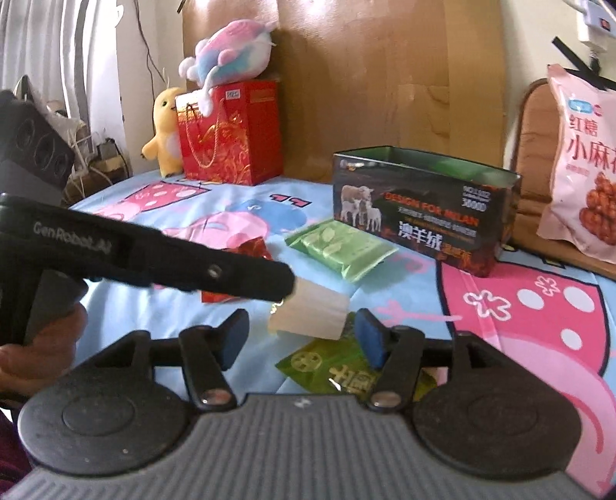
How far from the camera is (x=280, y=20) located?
42.9cm

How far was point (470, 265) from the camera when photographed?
0.225 meters

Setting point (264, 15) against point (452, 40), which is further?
point (264, 15)

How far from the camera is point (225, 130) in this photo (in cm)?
47.9

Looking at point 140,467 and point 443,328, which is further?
point 443,328

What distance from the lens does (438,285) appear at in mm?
217

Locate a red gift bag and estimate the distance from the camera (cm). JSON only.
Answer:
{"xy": [230, 132], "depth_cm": 47.6}

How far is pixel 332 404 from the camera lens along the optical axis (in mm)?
53

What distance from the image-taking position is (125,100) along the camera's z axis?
0.635 meters

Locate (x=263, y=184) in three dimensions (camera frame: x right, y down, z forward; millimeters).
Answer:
(-69, -115, 506)

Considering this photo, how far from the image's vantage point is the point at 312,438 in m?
0.044

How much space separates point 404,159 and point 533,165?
20.6 cm

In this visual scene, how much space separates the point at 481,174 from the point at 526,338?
214mm

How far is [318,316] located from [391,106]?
0.396 meters

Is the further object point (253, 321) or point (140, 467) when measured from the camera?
point (253, 321)

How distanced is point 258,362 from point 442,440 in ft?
0.460

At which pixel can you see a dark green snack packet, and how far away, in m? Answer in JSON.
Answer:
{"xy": [327, 369], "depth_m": 0.151}

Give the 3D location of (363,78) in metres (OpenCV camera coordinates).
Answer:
(0.103, -0.279, 0.406)

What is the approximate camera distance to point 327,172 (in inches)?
20.82
